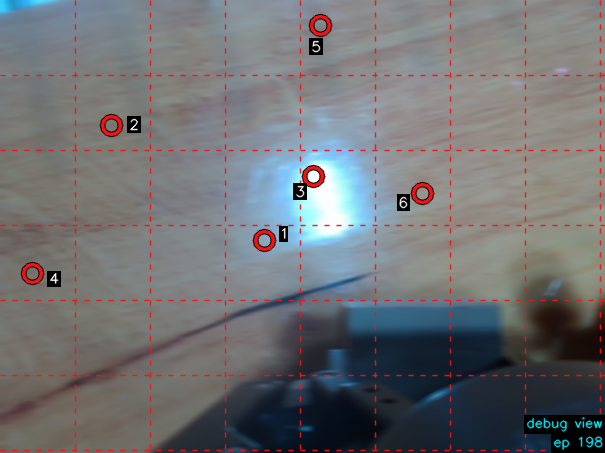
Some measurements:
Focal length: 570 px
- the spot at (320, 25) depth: 27.6 cm.
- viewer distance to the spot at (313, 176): 27.2 cm.
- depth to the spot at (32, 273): 27.1 cm.
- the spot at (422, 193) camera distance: 27.1 cm.
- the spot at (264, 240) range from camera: 27.0 cm.
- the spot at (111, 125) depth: 27.5 cm.
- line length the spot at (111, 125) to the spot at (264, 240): 9.1 cm.
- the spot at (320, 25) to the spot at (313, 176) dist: 7.4 cm.
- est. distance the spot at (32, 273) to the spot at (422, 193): 18.7 cm.
